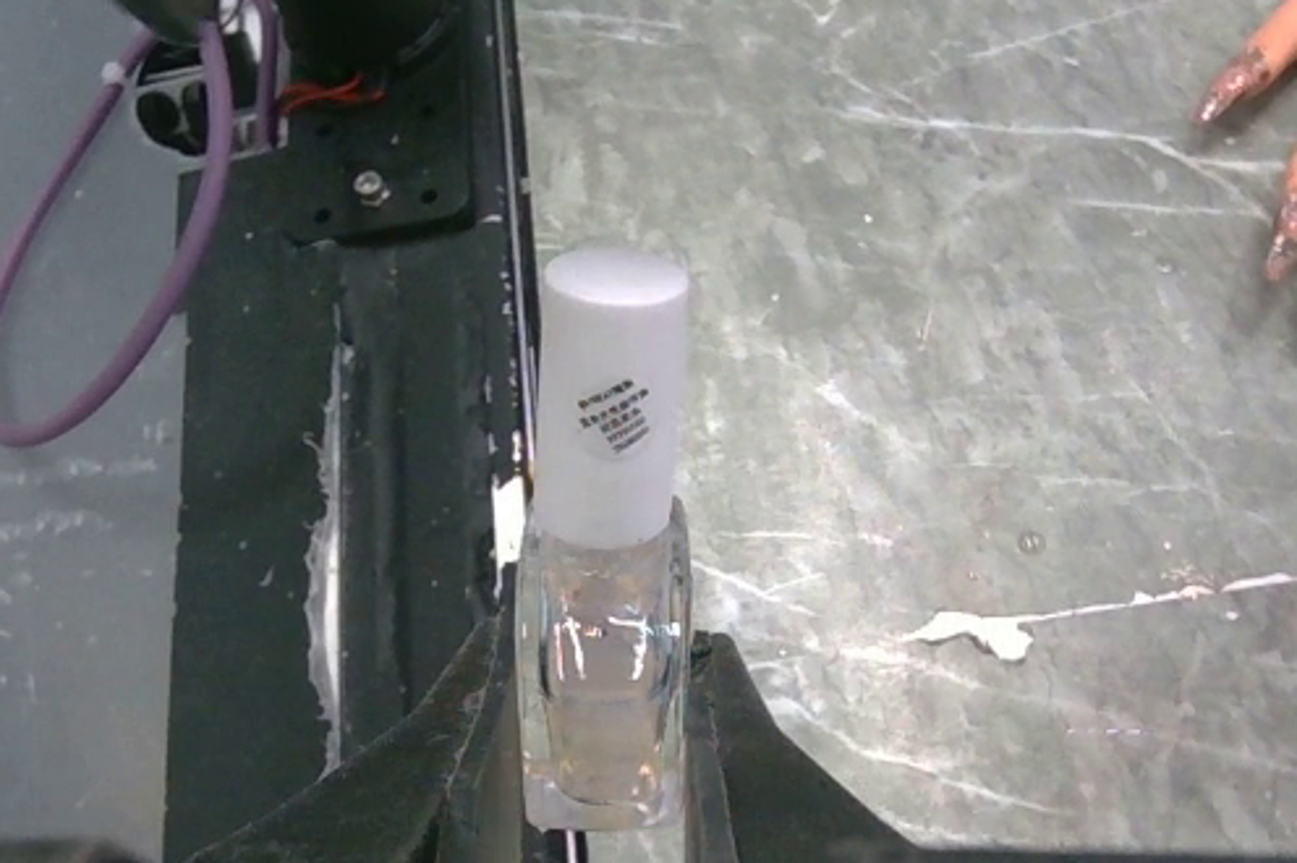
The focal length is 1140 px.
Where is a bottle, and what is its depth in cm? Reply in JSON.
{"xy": [602, 576], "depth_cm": 12.7}
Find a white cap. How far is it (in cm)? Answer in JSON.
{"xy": [618, 294], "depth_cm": 11.4}
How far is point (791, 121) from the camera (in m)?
0.41
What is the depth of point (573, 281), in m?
0.12
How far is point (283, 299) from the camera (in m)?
0.41
